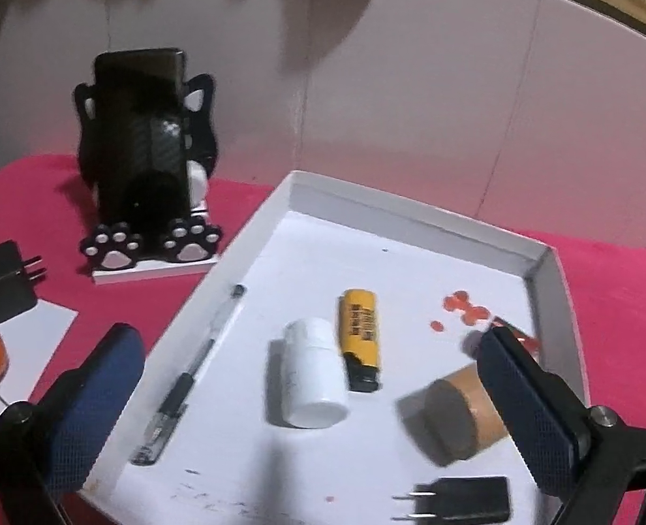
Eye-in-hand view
- depth at point x=8, y=377 (centimetres): 19.5
- point x=414, y=286 depth from viewpoint (centimetres): 32.0
- distance camera to point x=32, y=77 (centimetres): 31.6
